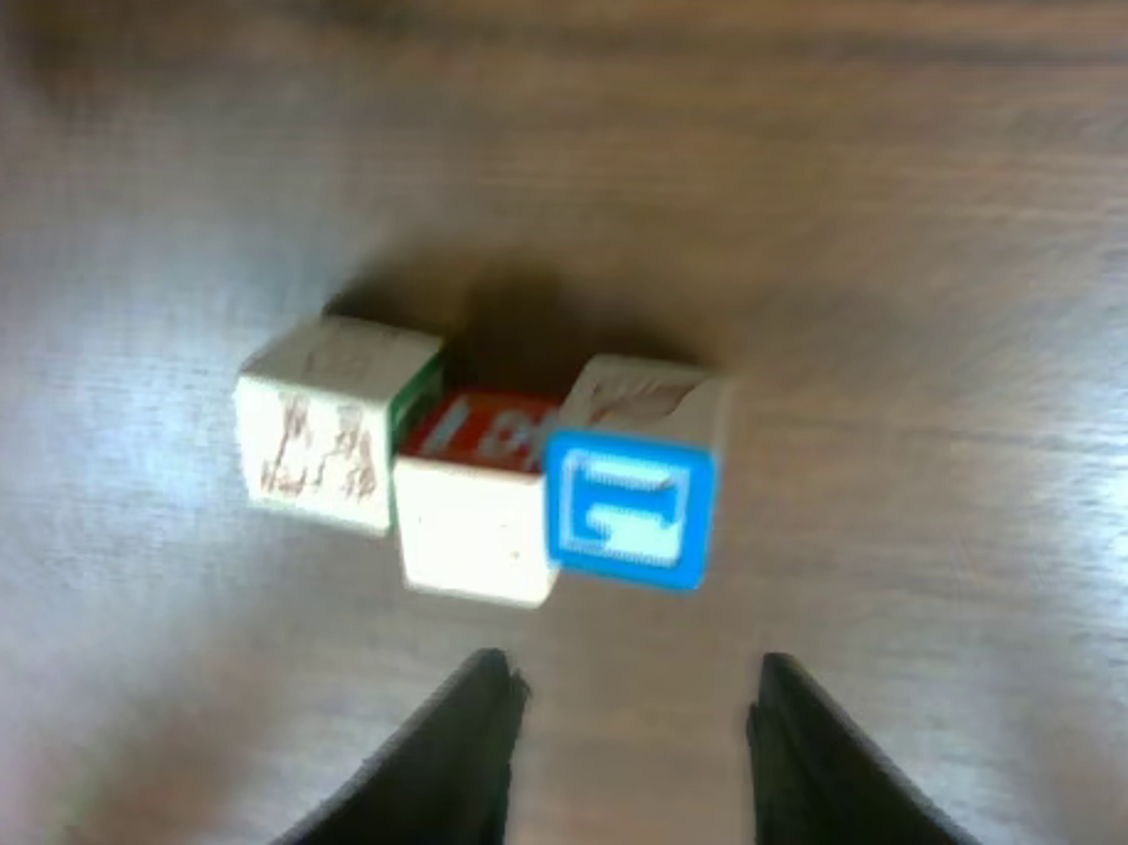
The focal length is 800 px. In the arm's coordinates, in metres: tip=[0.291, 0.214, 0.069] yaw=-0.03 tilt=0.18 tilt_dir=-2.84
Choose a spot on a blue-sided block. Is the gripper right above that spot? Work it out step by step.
Blue-sided block: pixel (631, 486)
Where the gripper would land: (678, 471)
Error right in the image ≈ -0.009 m
Error up in the image ≈ -0.004 m
Image right, in the arm's axes = (cos(yaw), sin(yaw)) = (cos(-0.03), sin(-0.03)) = (1.000, -0.030)
Image up, in the arm's axes = (-sin(yaw), cos(yaw)) = (0.030, 1.000)
Move = error right · image right + error up · image up = -0.009 · (1.000, -0.030) + (-0.004) · (0.030, 1.000) = (-0.009, -0.004) m
New position = tip + move = (0.291, 0.214) + (-0.009, -0.004) = (0.282, 0.210) m
Distance to move = √((-0.009)² + (-0.004)²) = 0.010 m
Lined up (within 0.02 m)? 0.010 < 0.02, so yes
